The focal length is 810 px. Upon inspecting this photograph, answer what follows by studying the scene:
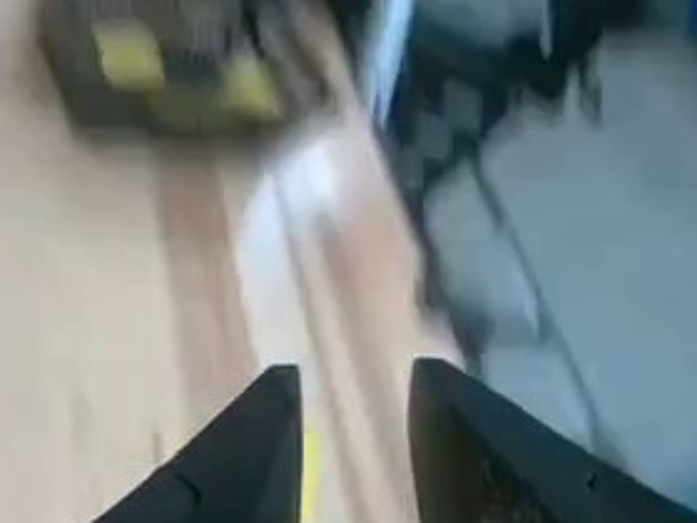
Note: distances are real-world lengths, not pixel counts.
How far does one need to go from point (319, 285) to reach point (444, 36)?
0.386 meters

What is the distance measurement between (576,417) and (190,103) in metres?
1.961

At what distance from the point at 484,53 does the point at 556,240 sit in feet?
6.902

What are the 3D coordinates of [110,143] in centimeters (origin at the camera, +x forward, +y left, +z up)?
(40.8, 12.3, 6.1)

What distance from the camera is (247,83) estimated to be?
0.455m

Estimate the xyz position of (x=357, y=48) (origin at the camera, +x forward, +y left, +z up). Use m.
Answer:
(0.642, -0.005, 0.170)

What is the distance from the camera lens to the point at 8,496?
26.7cm

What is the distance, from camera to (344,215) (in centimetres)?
50.3

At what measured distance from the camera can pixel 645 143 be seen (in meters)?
4.091

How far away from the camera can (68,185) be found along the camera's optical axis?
0.372 meters

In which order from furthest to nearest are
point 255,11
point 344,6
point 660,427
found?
point 660,427 > point 344,6 > point 255,11

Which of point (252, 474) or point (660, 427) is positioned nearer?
point (252, 474)

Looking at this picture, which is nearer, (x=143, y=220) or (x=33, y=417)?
(x=33, y=417)

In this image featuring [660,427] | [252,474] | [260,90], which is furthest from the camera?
[660,427]

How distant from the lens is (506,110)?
31.29 inches

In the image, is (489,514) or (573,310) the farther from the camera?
(573,310)

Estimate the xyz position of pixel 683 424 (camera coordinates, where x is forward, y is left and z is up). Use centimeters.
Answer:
(251.6, -100.6, -49.3)

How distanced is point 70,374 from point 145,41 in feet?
0.661

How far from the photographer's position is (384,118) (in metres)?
0.610

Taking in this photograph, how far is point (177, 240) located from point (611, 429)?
2064mm

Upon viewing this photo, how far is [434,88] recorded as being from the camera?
742 mm

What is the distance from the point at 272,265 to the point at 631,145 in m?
3.804

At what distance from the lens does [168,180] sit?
0.420m
